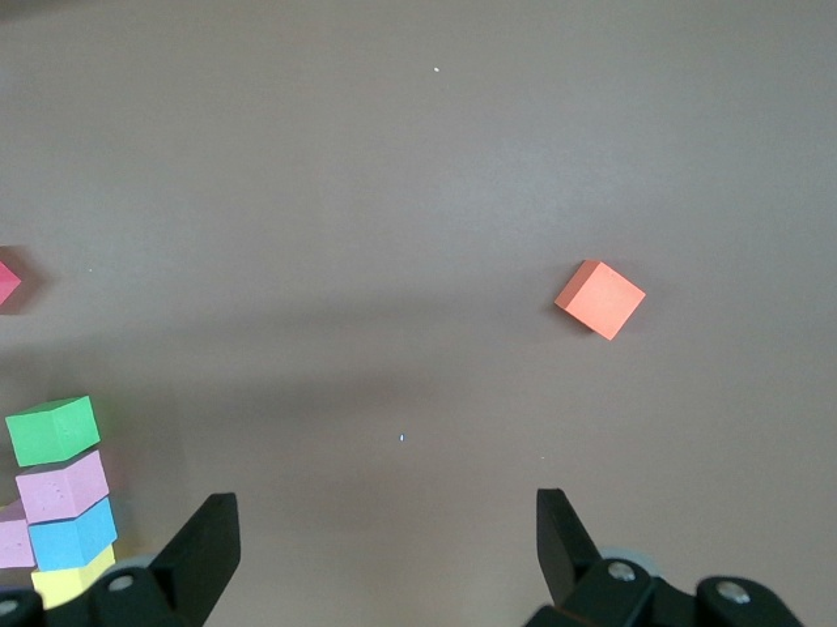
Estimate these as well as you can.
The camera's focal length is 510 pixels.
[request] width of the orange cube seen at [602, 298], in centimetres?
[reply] 7.8 centimetres
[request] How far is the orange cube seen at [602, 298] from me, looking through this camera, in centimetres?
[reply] 53.0 centimetres
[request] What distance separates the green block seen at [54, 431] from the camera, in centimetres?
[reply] 58.0 centimetres
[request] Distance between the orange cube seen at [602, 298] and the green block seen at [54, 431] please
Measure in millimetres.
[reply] 635 millimetres
